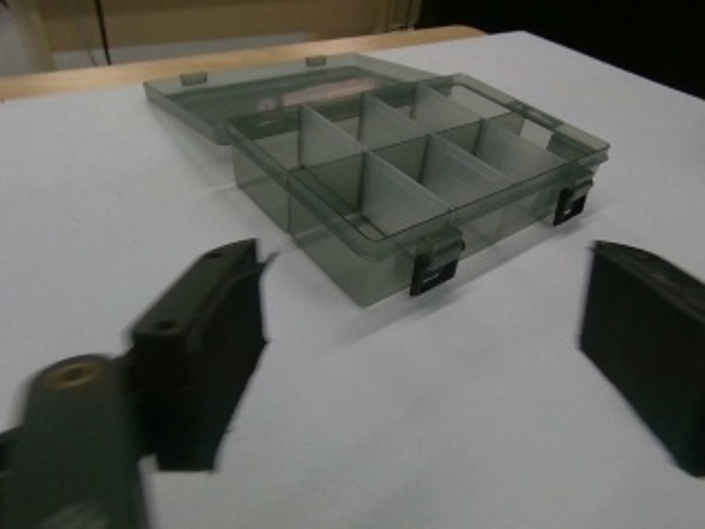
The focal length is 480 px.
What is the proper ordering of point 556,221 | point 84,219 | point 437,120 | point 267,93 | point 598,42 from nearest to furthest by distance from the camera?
point 84,219, point 556,221, point 437,120, point 267,93, point 598,42

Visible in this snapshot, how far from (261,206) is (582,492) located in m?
0.206

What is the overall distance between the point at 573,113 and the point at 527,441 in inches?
14.21

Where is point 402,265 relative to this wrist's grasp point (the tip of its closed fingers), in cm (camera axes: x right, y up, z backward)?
(0.8, 0.1, -10.6)

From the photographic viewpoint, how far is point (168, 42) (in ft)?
4.639

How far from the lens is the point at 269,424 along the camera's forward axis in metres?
0.177

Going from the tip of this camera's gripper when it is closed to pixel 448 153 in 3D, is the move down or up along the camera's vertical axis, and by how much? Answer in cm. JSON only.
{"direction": "up", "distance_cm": 6.6}

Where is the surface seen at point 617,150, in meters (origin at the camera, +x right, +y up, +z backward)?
(0.221, 0.094, -0.386)

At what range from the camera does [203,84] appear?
1.280ft

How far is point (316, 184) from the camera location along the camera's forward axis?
24.4 centimetres

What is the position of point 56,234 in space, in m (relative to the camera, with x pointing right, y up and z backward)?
(-0.149, 0.015, -0.247)

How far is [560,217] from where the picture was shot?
0.918 ft

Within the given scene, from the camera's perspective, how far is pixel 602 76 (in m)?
0.525

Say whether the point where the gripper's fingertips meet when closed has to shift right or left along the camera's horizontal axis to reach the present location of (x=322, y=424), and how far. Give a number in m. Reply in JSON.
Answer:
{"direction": "left", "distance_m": 0.026}

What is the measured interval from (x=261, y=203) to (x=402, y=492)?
171mm

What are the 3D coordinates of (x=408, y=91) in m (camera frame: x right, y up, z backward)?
(0.040, 0.122, -0.336)

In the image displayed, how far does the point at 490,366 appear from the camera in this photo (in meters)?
0.205

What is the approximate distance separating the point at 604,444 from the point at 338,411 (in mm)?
105

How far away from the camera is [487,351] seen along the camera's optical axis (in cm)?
21.1

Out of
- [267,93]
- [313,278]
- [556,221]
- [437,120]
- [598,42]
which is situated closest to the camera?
[313,278]

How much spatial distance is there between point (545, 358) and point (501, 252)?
0.074 m

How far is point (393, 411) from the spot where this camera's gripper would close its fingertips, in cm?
9.1

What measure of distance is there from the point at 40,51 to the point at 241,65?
121.8 cm

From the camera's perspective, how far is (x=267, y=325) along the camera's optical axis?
0.213 metres

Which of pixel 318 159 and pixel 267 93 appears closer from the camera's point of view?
pixel 318 159

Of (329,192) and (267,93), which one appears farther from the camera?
(267,93)

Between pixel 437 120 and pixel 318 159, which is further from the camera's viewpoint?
pixel 437 120
